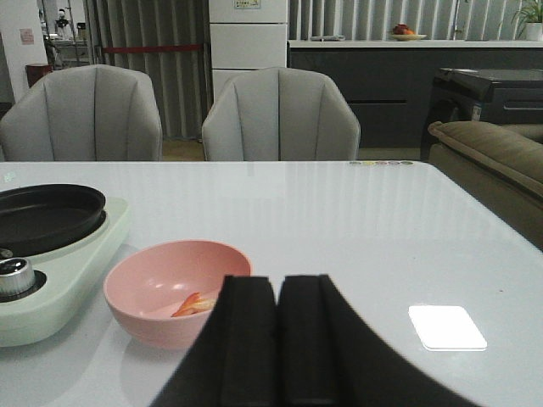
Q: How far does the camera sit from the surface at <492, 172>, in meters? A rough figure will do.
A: approximately 1.31 m
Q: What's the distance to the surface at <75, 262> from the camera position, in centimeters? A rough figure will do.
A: approximately 41 cm
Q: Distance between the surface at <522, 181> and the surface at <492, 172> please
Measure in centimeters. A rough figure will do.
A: approximately 14 cm
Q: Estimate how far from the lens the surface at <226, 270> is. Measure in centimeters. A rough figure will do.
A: approximately 44 cm
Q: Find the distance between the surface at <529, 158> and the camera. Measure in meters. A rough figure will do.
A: approximately 1.20 m
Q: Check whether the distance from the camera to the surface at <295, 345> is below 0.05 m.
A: no
